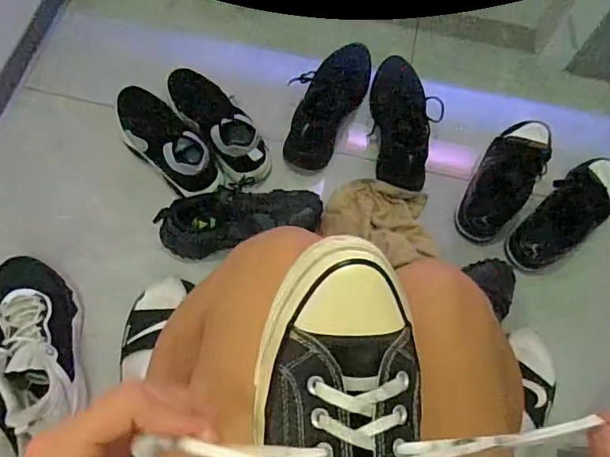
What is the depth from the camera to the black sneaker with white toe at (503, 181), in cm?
92.4
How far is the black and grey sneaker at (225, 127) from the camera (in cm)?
96.4
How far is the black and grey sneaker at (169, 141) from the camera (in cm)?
93.6
